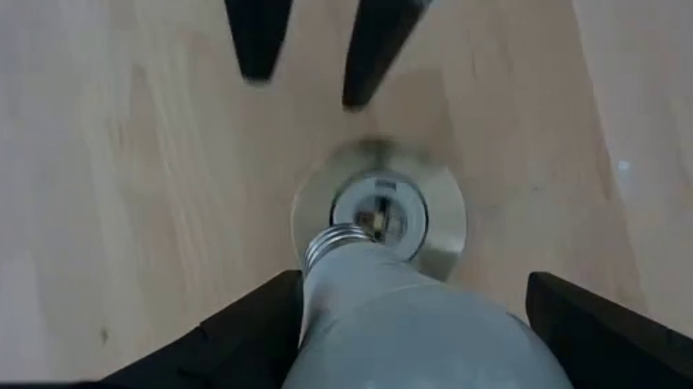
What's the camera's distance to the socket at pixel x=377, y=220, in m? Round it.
About 0.25 meters
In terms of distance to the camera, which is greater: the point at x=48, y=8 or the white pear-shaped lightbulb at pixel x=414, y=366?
The point at x=48, y=8
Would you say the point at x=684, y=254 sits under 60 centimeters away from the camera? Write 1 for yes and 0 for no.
1
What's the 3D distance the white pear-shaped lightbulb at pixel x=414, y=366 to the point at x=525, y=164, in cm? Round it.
About 21 centimeters
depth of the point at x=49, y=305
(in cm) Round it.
About 26 centimeters
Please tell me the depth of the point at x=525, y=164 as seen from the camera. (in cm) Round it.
About 25 centimeters
